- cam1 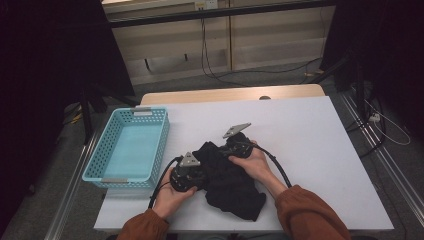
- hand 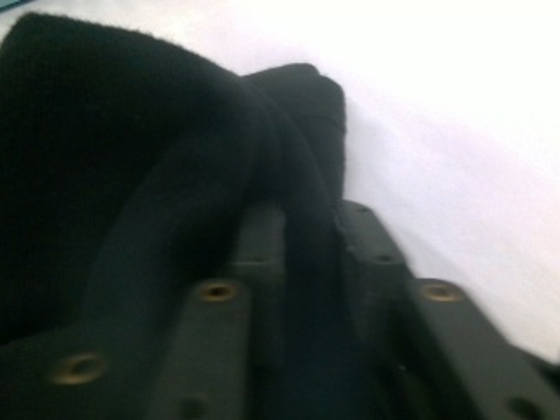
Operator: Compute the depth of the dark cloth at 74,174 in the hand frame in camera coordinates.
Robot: about 89 mm
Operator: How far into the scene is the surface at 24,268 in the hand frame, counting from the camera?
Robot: about 91 mm
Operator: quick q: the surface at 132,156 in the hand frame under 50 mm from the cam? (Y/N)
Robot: N
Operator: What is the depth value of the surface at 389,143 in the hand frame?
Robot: about 141 mm
